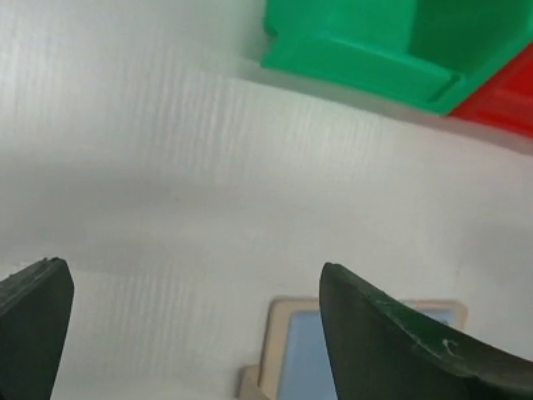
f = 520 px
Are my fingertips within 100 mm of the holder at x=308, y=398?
no

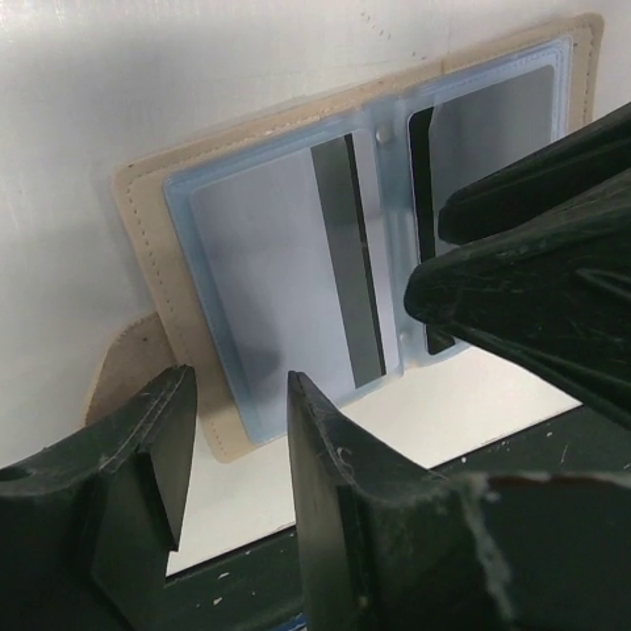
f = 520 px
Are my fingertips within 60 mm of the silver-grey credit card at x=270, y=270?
yes

